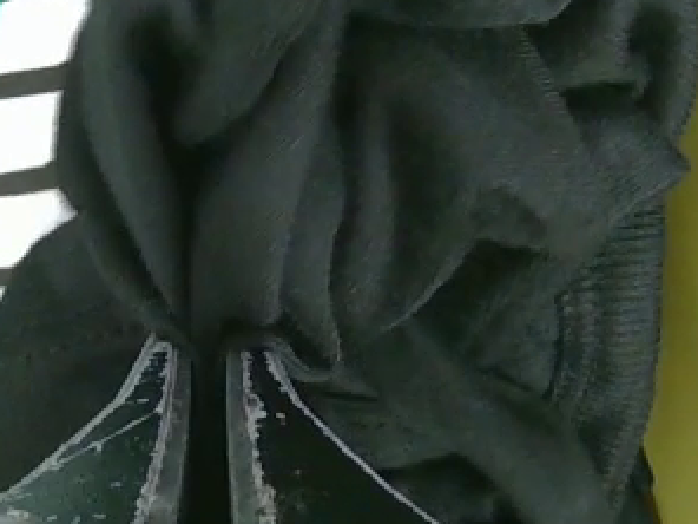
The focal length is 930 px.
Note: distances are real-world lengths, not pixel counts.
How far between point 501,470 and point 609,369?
0.086ft

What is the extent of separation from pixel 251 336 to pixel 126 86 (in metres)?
0.039

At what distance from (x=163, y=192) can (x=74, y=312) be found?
0.042 m

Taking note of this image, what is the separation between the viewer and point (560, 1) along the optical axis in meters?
0.125

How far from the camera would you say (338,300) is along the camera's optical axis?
0.134 m

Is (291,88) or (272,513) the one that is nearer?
(272,513)

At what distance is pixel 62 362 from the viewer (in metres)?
0.153

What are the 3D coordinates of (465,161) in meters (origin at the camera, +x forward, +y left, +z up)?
(0.129, -0.016, 0.014)

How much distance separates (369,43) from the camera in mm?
128

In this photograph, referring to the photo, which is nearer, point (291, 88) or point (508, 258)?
point (291, 88)

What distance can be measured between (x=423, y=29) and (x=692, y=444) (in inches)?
3.43

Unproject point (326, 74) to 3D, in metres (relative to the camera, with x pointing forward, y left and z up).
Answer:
(0.121, 0.003, 0.025)

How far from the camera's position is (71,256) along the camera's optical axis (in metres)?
0.163

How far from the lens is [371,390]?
0.139 meters

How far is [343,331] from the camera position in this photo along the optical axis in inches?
5.29

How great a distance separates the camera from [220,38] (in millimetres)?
120

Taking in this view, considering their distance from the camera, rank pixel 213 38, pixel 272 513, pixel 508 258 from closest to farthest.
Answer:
pixel 272 513 → pixel 213 38 → pixel 508 258

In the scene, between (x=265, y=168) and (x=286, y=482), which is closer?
(x=286, y=482)

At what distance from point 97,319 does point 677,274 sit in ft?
0.316

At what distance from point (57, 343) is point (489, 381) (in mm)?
72

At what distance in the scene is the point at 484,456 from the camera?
0.144 meters

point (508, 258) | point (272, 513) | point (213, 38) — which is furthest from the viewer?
point (508, 258)

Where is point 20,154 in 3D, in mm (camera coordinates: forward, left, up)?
(171, 63, 21)
